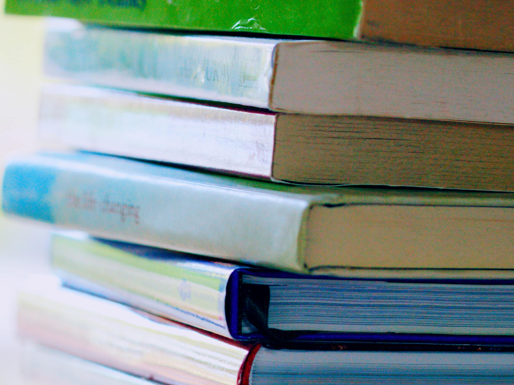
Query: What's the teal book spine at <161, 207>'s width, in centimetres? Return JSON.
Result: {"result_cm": 2.6}
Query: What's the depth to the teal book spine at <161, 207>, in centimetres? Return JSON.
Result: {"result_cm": 80.9}
